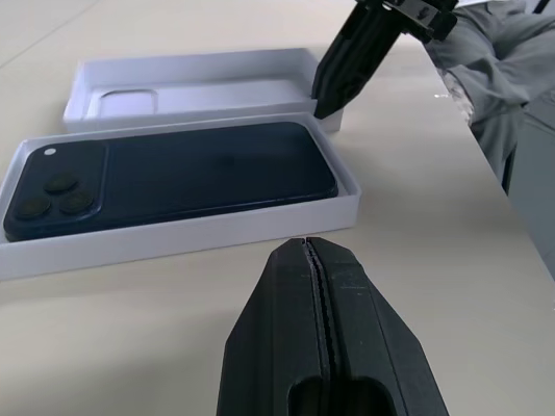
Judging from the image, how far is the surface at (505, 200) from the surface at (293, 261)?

Just about 20.5 cm.

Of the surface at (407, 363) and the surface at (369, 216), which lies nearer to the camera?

It's the surface at (407, 363).

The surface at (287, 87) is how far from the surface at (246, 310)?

Estimated: 27.9 cm.

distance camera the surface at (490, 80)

It's 83.4 cm away.

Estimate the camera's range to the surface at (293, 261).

I'd estimate 8.0 cm.

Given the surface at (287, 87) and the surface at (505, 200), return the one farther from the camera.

The surface at (287, 87).

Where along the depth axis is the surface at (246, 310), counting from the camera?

7.3 cm or so.

